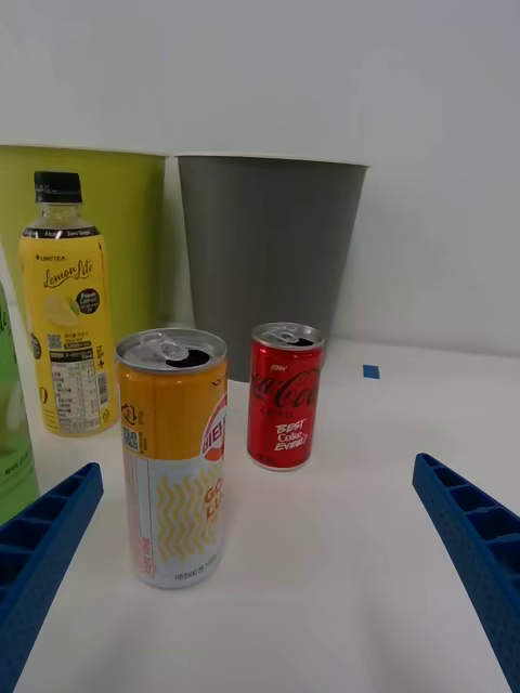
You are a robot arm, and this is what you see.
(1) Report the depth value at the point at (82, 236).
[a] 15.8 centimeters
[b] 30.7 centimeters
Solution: b
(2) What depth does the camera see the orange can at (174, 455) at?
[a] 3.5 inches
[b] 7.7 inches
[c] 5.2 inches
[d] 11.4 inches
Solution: b
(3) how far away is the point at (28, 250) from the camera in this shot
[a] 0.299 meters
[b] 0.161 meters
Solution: a
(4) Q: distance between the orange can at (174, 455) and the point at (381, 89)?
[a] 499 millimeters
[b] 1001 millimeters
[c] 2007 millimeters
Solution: a
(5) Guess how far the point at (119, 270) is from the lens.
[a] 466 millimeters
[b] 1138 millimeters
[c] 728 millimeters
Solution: a
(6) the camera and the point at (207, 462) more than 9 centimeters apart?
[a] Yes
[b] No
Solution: a
